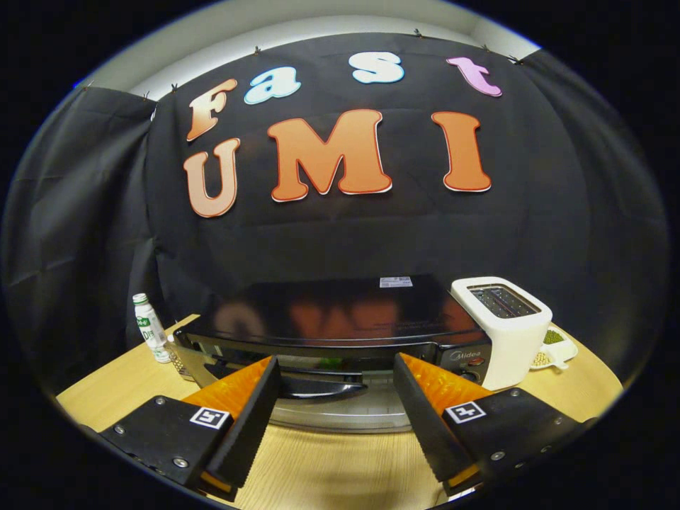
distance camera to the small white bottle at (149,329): 340 mm
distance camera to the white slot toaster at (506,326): 209 mm
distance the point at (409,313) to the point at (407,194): 449 mm
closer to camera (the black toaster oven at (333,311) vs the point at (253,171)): the black toaster oven at (333,311)
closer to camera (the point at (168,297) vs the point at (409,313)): the point at (409,313)
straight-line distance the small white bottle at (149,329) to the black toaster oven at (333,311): 417 mm
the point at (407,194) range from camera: 575 mm
